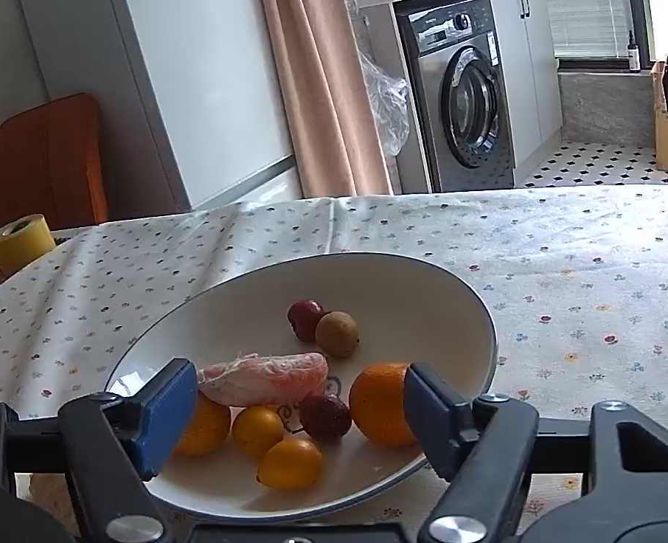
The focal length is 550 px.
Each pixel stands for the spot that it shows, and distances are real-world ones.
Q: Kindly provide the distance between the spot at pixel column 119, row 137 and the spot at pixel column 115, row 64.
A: The distance is about 17.5 cm.
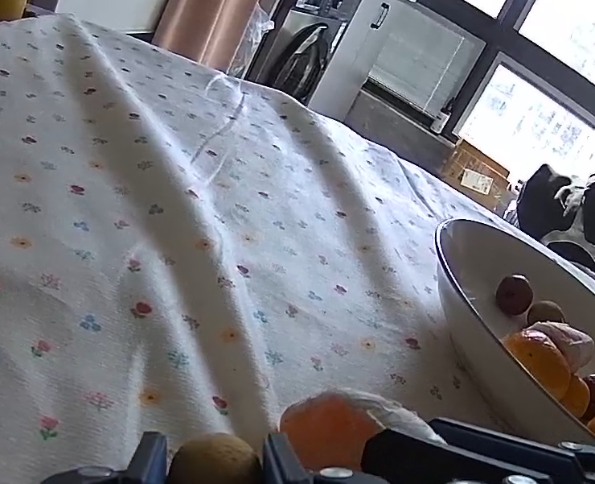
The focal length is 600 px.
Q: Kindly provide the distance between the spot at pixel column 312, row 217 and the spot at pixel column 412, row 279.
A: The distance is about 6.9 cm.
